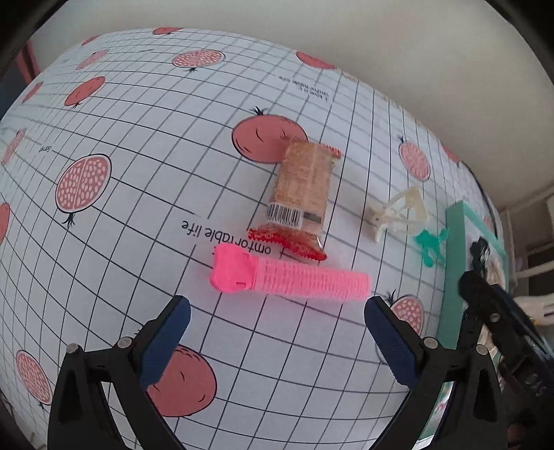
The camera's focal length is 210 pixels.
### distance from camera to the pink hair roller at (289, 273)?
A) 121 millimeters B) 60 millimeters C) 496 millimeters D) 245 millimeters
A) 121 millimeters

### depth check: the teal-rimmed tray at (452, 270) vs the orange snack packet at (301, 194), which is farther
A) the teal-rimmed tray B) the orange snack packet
A) the teal-rimmed tray

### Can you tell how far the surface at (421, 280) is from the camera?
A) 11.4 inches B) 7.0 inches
B) 7.0 inches

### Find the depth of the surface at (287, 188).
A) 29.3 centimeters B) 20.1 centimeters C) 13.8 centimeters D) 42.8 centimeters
C) 13.8 centimeters

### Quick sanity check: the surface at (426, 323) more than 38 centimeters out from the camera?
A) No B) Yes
A) No

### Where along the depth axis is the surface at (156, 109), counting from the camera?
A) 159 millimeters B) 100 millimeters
A) 159 millimeters

